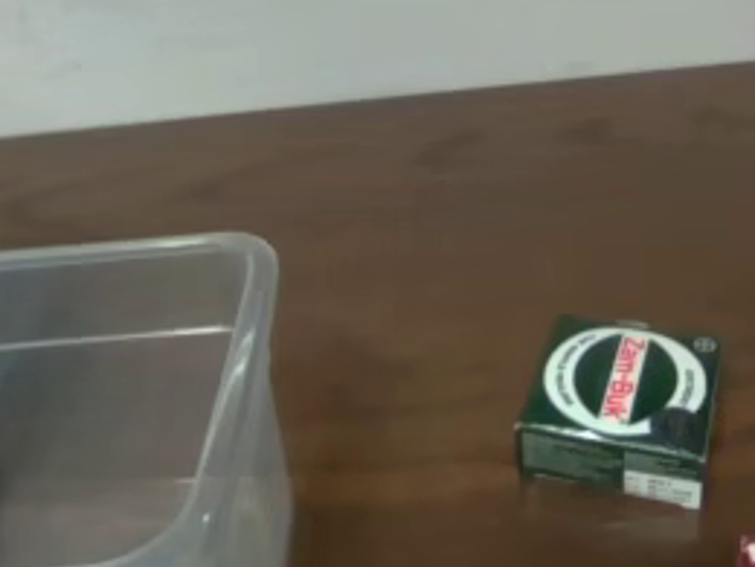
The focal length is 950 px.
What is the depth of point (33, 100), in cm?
60.2
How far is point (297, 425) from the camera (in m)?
0.36
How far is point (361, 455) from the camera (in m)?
0.34
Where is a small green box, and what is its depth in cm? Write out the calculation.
Location: (622, 396)
Edges: (533, 389), (710, 425)
Apparent size = sqrt((710 - 533)^2 + (425 - 389)^2) = 181 px
Actual size: about 6.0 cm
Distance = focal length * actual size / apparent size = 950 * 6.0 / 181 = 31.5 cm
